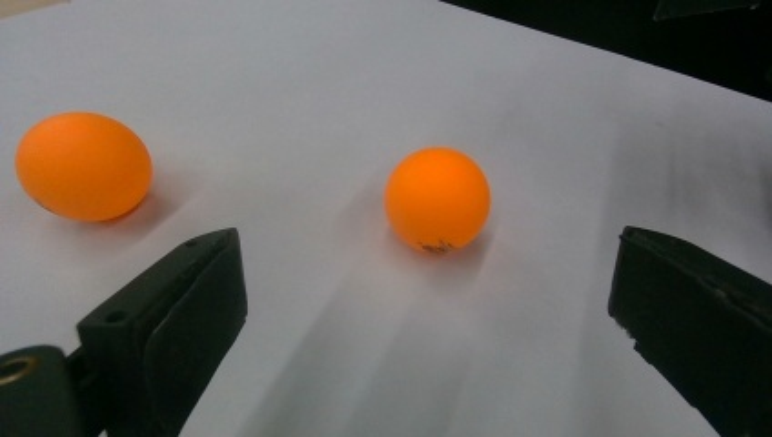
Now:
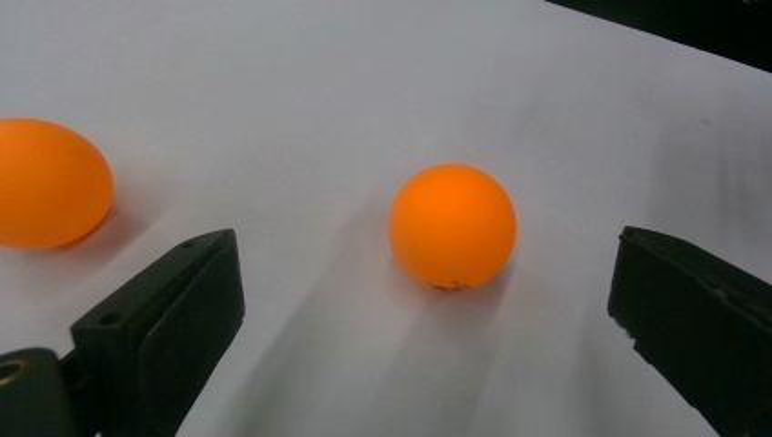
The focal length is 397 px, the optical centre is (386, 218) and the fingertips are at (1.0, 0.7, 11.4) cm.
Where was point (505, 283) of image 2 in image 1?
[484, 251]
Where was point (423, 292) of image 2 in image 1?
[415, 258]
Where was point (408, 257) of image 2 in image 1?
[402, 222]
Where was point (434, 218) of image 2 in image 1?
[423, 188]
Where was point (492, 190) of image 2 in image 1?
[470, 167]
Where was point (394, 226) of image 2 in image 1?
[390, 201]
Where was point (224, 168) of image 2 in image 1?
[243, 161]
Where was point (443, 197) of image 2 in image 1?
[430, 171]
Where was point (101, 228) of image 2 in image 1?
[138, 209]
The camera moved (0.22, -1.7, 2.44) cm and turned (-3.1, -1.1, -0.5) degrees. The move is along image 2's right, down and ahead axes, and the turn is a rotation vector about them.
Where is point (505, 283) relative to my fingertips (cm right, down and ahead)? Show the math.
In image 1: (484, 251)
Lens distortion: small
Without the rotation = (484, 251) rotated by (3.1, 1.1, 0.5) degrees = (492, 230)
Shift in y = 230 − 283 = -53 px
Pixels from centre = 230 − 218 = 12 px
Depth = (focal length × move down − pixels from centre × move ahead) ÷ shift = (397 × (-1.7) − 12 × 2.44) ÷ (-53) = (-674.9 − 29.28) ÷ (-53) = -704.18 ÷ (-53) = 13.3 cm
Right of the camera = (x − centre x) × depth ÷ focal length = (505 − 386) × 13.3 ÷ 397 = 4.0 cm
Down from the camera = (y − centre y) × depth ÷ focal length = (283 − 218) × 13.3 ÷ 397 = 2.2 cm
Offset = (right, down, depth) − fingertips = (4.0, 2.2, 13.3) − (1.0, 0.7, 11.4) = (3.0, 1.5, 1.9) cm
Would closing now pinch that exact spot? no
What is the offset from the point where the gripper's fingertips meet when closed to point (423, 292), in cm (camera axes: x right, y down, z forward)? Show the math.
In image 1: (415, 258)
Lens distortion: small
Without the rotation = (415, 258) rotated by (3.1, 1.1, 0.5) degrees = (422, 237)
Shift in y = 237 − 292 = -55 px
Pixels from centre = 237 − 218 = 19 px
Depth = (focal length × move down − pixels from centre × move ahead) ÷ shift = (397 × (-1.7) − 19 × 2.44) ÷ (-55) = (-674.9 − 46.36) ÷ (-55) = -721.26 ÷ (-55) = 13.1 cm
Right of the camera = (x − centre x) × depth ÷ focal length = (423 − 386) × 13.1 ÷ 397 = 1.2 cm
Down from the camera = (y − centre y) × depth ÷ focal length = (292 − 218) × 13.1 ÷ 397 = 2.4 cm
Offset = (right, down, depth) − fingertips = (1.2, 2.4, 13.1) − (1.0, 0.7, 11.4) = (0.2, 1.7, 1.7) cm
Would closing now pinch that exact spot? no
